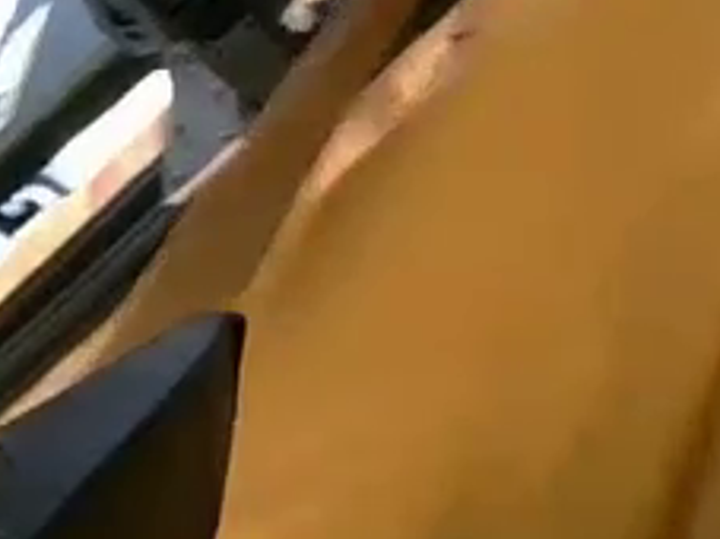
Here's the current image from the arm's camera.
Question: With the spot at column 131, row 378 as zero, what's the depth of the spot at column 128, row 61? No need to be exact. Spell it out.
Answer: eighty-three centimetres

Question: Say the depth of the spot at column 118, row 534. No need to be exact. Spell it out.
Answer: seven centimetres

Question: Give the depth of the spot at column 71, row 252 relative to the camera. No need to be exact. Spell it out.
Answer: fifty-eight centimetres

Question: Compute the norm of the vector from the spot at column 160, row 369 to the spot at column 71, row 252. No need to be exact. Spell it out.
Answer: fifty-one centimetres

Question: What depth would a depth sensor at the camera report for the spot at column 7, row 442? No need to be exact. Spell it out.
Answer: eight centimetres

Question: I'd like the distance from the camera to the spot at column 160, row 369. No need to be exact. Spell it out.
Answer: nine centimetres

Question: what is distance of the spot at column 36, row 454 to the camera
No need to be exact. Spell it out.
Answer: seven centimetres

